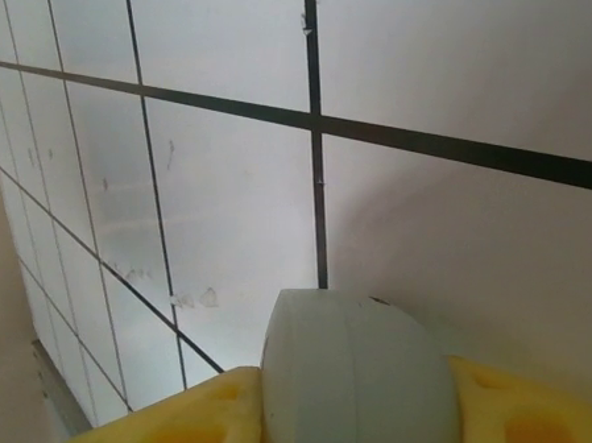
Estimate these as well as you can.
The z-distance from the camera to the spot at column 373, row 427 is 7.0 centimeters.
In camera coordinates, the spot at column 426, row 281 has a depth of 10.1 centimeters.
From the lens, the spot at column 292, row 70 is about 11.8 centimeters away.
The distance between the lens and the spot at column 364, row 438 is 6.9 centimeters.
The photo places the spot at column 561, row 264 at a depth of 7.6 centimeters.
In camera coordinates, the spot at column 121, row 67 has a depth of 20.1 centimeters.
